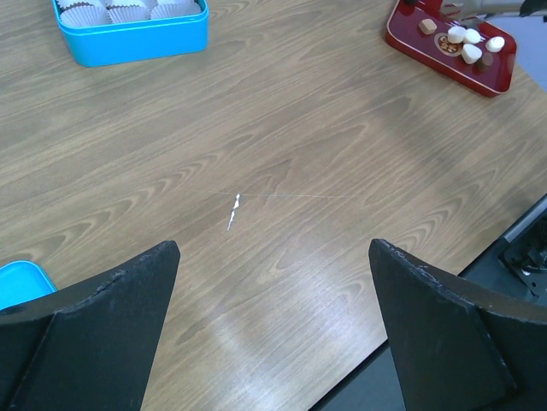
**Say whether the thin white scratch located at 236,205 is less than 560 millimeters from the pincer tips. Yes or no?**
yes

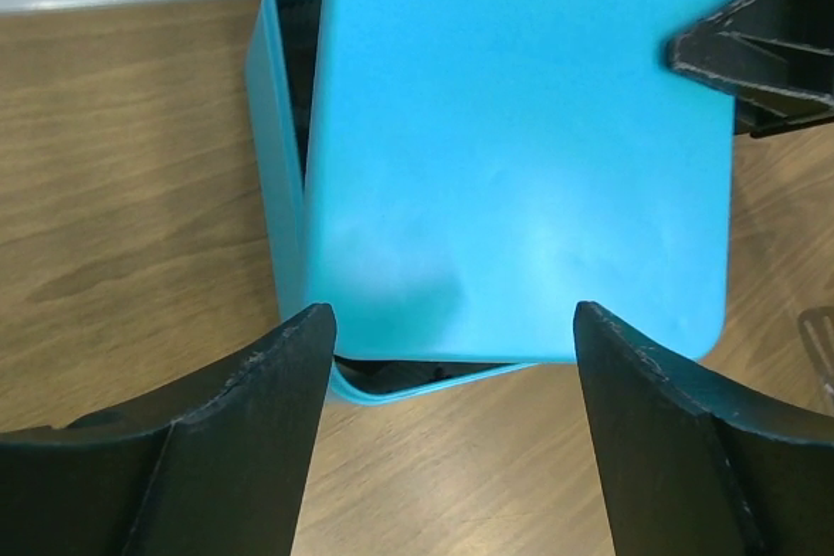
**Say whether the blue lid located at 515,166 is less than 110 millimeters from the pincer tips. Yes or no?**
yes

